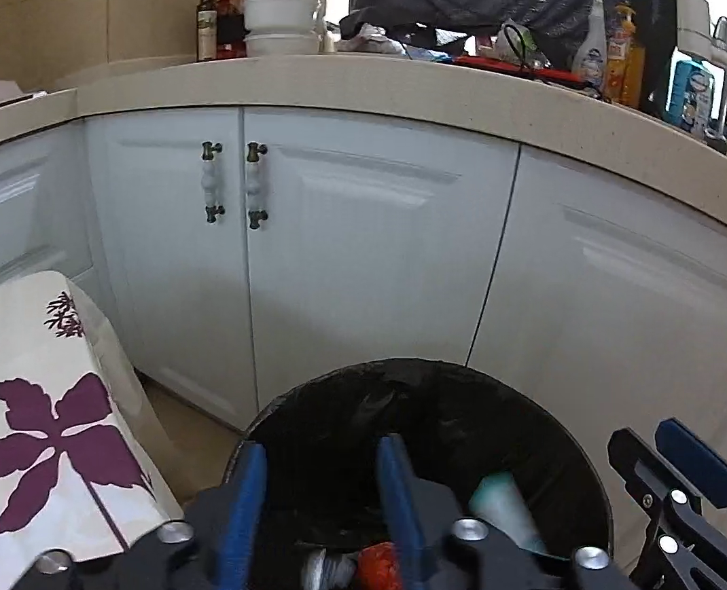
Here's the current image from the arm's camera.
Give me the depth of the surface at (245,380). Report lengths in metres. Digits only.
0.732
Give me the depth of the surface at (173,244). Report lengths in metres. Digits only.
0.652
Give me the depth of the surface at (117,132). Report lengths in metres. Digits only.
0.590
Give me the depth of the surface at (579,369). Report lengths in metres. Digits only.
0.448
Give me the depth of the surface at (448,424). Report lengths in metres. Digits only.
0.366
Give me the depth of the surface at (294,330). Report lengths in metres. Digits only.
0.622
